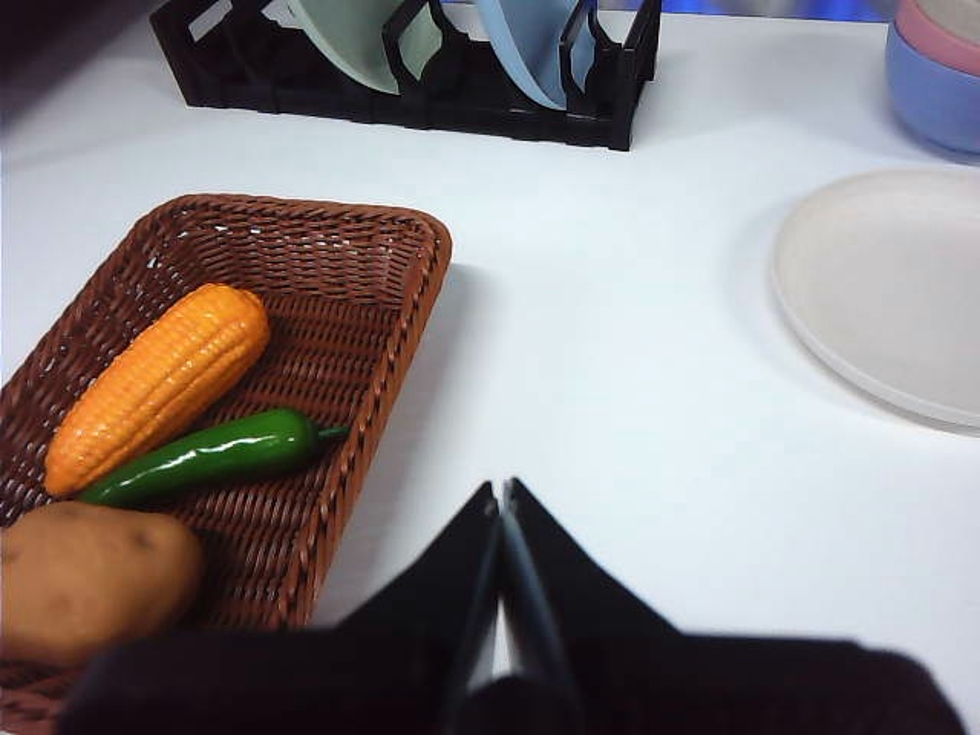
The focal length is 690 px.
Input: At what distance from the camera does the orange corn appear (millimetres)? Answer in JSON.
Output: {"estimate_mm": 345}
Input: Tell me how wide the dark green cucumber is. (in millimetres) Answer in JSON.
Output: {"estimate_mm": 29}
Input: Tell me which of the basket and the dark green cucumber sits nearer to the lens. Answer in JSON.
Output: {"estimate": "dark green cucumber"}
